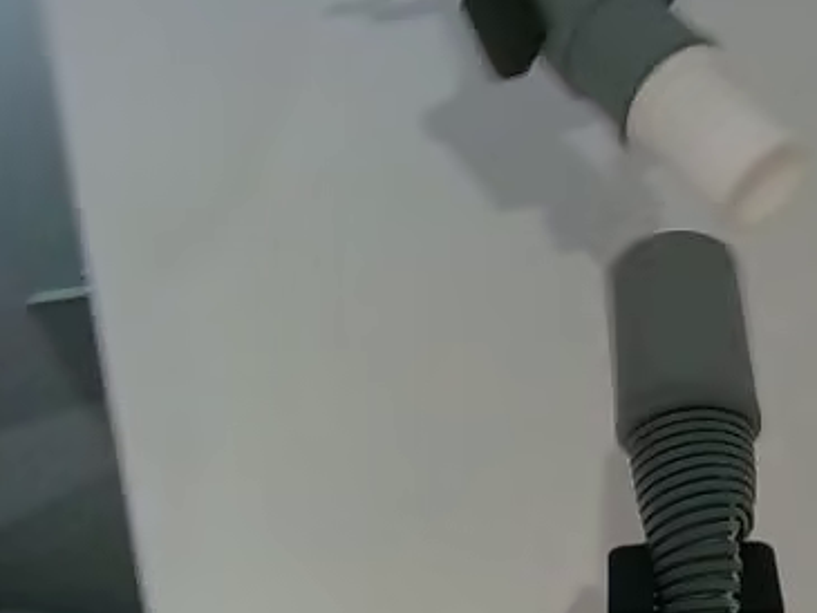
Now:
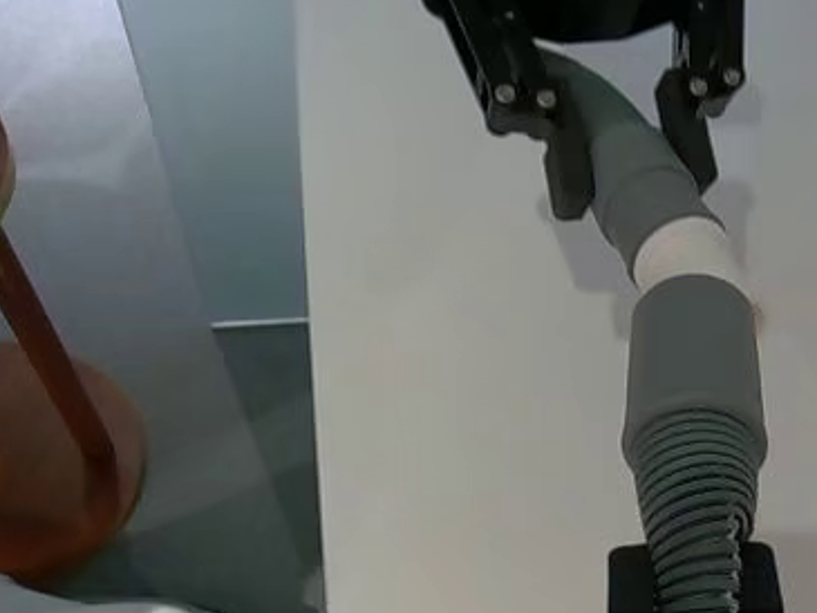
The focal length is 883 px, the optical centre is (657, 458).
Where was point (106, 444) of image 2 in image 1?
out of view
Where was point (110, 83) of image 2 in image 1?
out of view
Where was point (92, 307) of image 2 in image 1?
out of view
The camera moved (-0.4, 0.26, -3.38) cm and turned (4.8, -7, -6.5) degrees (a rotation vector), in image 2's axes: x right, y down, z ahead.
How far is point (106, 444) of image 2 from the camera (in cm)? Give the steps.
In image 1: out of view, so can't triangulate
Depth ≈ 88.8 cm
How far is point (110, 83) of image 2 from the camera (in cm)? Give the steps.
In image 1: out of view, so can't triangulate
Depth ≈ 117.8 cm
